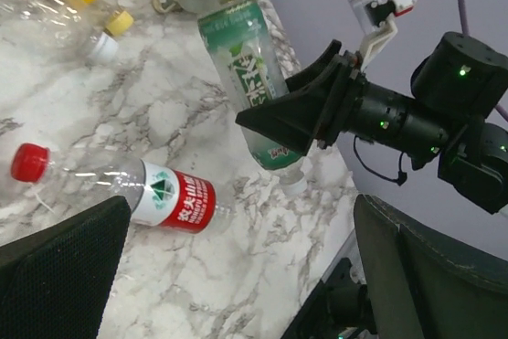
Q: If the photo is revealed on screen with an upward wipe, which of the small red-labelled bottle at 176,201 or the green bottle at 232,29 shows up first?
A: the small red-labelled bottle
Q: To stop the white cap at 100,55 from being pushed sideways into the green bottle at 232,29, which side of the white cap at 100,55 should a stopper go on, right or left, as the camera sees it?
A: right
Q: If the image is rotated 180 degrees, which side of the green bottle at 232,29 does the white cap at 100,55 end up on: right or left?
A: right
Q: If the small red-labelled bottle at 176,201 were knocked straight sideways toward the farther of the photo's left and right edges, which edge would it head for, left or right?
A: right
